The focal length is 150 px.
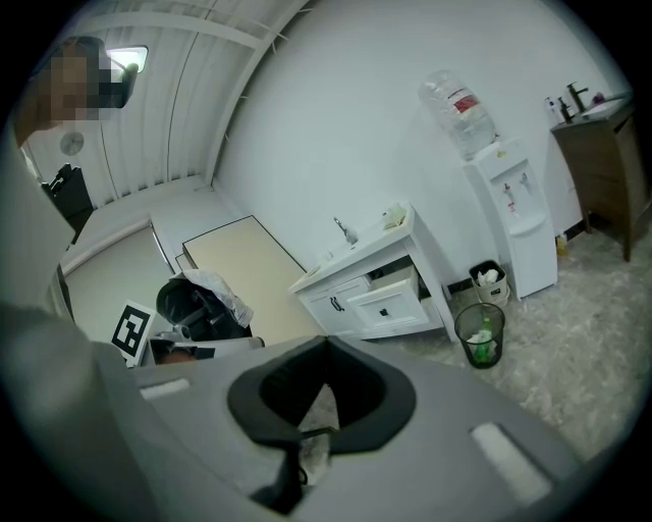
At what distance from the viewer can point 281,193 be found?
1.43 meters

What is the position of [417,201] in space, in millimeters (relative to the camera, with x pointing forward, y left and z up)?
(897, -590, 382)

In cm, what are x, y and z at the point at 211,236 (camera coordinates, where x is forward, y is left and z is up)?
(137.0, 121.4, 24.2)

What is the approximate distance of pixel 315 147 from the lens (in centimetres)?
106.2

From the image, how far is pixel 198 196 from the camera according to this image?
179.3cm

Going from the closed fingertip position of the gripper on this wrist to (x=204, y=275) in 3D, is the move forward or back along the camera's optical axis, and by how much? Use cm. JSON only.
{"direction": "forward", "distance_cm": 39.6}

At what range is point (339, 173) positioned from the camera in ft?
3.53

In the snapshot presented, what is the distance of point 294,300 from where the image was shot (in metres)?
1.48

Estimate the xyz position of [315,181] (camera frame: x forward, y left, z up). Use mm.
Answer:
(1202, 104, 646)

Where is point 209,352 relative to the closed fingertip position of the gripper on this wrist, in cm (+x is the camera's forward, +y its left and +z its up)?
(1.6, 11.7, -4.5)

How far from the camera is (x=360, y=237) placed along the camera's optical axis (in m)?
1.20

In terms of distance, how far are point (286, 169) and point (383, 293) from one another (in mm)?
1338

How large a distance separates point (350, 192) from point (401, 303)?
34.68 inches

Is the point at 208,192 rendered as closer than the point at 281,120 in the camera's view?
No

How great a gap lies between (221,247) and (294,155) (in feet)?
3.71

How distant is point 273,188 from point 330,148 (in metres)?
0.74

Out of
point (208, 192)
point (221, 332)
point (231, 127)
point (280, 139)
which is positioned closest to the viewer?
point (221, 332)

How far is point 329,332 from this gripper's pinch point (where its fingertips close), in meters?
1.29

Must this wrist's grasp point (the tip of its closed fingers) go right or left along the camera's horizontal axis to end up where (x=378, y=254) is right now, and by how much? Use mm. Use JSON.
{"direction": "right", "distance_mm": 255}

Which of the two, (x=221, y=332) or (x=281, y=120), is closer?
(x=221, y=332)

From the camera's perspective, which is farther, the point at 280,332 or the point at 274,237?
the point at 274,237

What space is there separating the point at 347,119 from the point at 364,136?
17.8cm

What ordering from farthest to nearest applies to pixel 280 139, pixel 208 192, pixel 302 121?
pixel 208 192 → pixel 280 139 → pixel 302 121

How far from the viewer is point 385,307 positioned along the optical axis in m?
0.59

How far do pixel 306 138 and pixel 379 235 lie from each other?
0.98 m

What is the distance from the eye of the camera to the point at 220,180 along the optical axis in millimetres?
1896

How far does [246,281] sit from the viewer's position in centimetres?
133.0
